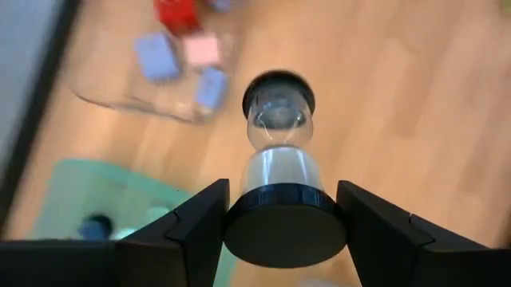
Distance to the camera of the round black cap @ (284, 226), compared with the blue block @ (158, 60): closer.
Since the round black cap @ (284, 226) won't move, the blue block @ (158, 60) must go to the right in the image to meet it.
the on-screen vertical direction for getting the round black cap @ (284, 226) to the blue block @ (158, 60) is up
